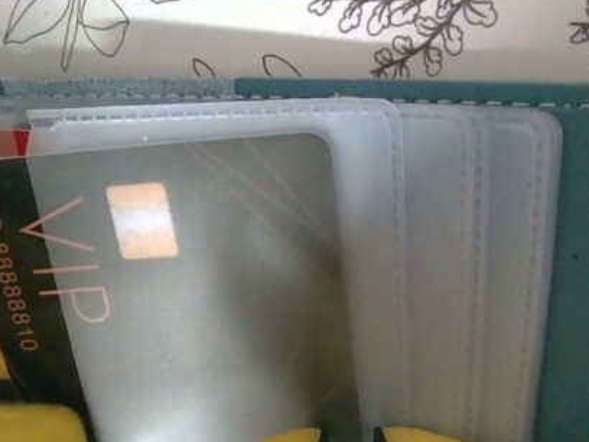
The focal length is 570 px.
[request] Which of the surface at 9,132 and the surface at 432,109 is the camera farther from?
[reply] It would be the surface at 9,132.
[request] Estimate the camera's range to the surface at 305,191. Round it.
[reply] Its depth is about 8 cm.
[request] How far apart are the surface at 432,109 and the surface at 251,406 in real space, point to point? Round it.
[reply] 6 cm or so.
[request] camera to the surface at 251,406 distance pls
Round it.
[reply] Its depth is about 9 cm.
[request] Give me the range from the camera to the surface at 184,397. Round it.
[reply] It's about 10 cm away.
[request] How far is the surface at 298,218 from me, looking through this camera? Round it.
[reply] It's 8 cm away.
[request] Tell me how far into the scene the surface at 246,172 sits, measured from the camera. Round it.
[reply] That's 8 cm.
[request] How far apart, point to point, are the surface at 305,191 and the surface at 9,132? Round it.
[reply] Close to 5 cm.
